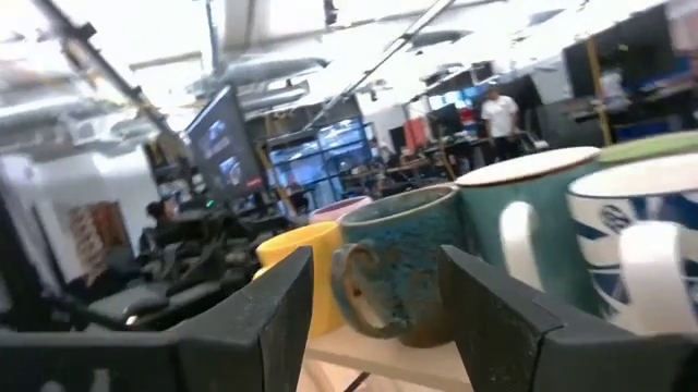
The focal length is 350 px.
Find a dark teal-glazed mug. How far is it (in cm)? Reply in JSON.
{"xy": [396, 230], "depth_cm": 24.7}
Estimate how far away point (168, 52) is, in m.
4.08
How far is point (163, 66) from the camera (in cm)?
424.0
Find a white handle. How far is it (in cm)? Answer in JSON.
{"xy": [517, 218], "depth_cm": 20.4}
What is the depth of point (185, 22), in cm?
376.0
